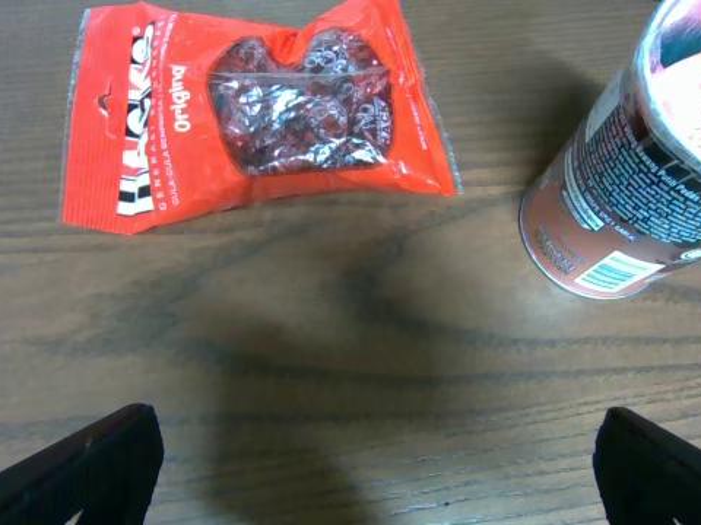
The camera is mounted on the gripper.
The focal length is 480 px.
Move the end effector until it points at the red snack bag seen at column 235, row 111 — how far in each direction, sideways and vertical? Left by 5.6 cm, up by 4.3 cm.
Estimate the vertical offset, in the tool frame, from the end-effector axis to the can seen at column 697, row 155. Up by 4.5 cm.
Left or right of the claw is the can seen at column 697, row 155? Right.
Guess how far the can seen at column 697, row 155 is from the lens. 11.7 cm.
